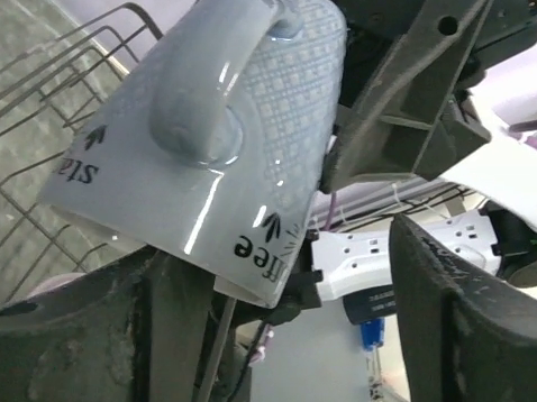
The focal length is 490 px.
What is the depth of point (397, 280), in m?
0.128
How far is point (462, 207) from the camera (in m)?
0.806
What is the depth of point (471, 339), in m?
0.066
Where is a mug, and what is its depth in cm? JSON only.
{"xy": [185, 176], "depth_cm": 10.6}
